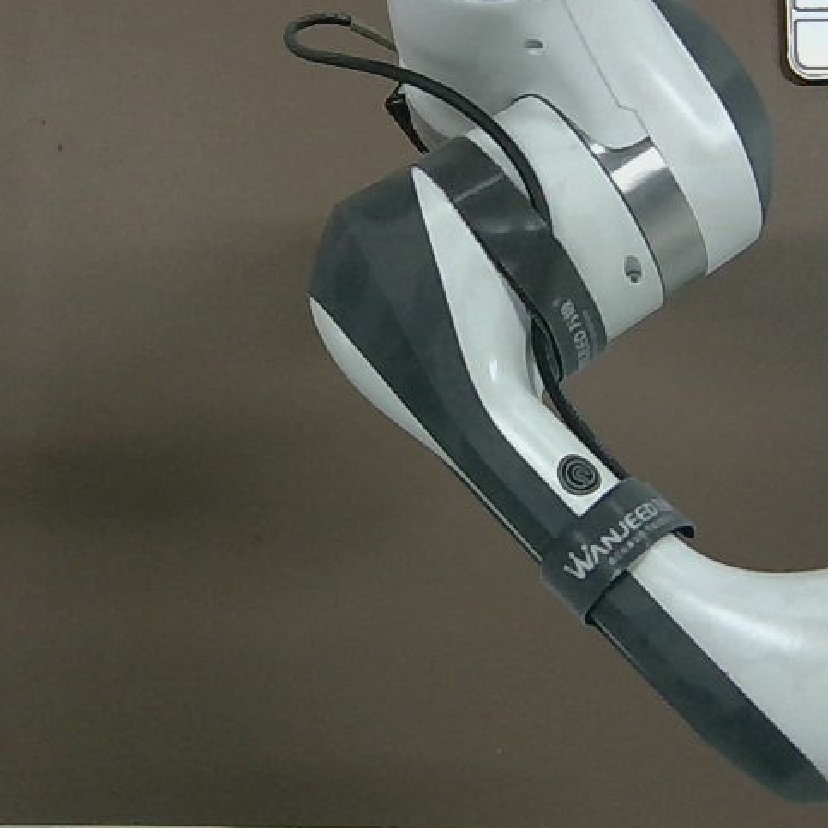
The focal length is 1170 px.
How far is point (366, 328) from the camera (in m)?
0.403
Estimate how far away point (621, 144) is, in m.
0.407
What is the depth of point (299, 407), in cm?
84.6
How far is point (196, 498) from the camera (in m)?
0.840
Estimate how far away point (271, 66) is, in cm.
87.3
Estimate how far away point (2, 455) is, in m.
0.840
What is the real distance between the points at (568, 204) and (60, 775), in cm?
63.8
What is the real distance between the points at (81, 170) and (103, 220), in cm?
4.1
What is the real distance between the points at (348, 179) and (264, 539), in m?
0.265
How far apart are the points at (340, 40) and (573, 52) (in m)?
0.498
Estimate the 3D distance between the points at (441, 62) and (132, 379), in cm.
49.5
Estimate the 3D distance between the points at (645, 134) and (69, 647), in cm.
62.4
